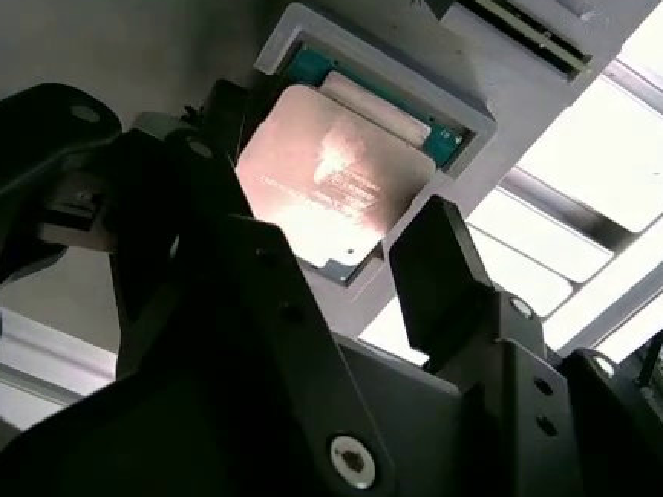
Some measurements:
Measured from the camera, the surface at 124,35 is 14 centimeters away.
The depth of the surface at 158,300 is 10 centimeters.
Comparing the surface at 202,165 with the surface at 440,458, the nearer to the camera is the surface at 440,458.
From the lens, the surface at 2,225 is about 8 centimeters away.
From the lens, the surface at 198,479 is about 6 centimeters away.
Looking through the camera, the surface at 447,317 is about 13 centimeters away.
